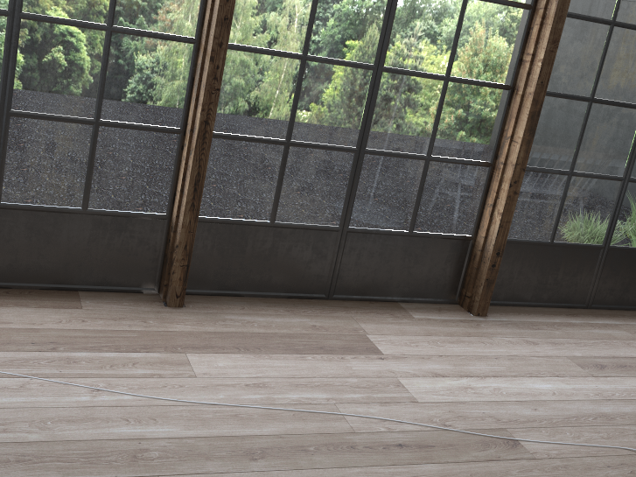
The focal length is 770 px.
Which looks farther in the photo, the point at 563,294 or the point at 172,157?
the point at 563,294

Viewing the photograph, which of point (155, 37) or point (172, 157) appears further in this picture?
point (172, 157)

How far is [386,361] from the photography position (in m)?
3.71

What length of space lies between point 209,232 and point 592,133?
2.29m

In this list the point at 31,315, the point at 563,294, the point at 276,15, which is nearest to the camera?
the point at 31,315

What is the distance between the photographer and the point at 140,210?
367 centimetres

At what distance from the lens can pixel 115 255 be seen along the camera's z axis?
12.1 ft

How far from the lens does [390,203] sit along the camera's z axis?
4.20 metres

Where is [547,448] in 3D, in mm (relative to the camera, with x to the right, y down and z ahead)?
(906, 825, 3283)

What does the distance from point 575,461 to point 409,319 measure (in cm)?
121

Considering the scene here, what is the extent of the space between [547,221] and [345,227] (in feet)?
4.24

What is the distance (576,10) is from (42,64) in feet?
9.23

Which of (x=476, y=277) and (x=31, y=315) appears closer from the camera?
(x=31, y=315)

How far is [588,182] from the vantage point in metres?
4.67

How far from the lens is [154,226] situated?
147 inches

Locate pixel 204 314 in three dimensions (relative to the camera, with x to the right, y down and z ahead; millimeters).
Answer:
(-548, 366, 3754)

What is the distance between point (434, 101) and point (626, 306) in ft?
6.70

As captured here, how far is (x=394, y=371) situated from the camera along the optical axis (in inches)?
143

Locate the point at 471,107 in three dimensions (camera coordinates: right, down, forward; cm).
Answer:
(82, -70, 418)

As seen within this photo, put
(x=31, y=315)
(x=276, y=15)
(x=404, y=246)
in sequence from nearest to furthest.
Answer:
(x=31, y=315)
(x=276, y=15)
(x=404, y=246)

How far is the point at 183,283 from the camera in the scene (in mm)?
3729

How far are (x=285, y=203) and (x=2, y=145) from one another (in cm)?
142

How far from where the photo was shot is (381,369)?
3.62 meters
